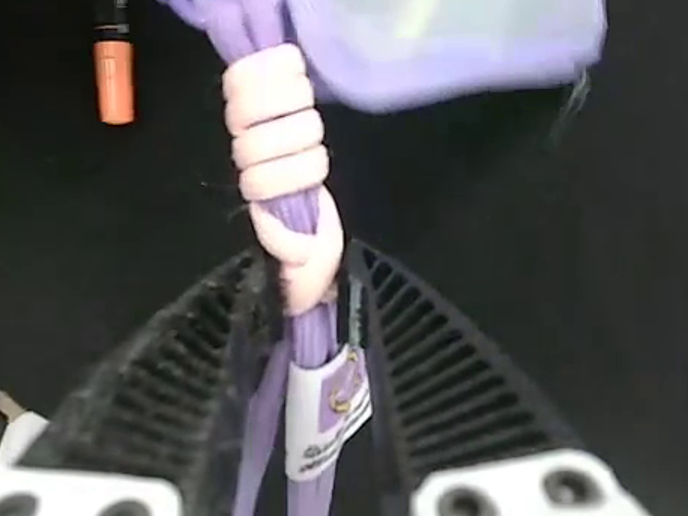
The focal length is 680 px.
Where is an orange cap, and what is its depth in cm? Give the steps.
Position in the image: (114, 54)
Edge pixels: (112, 40), (116, 123)
Size in pixels = sqrt((116 - 112)^2 + (123 - 40)^2) = 83 px
True size: about 2.6 cm
Depth = focal length * true size / size in pixels = 680 * 2.6 / 83 = 21.3 cm
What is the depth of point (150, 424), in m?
0.088
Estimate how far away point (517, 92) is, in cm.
28.5
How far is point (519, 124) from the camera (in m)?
0.285
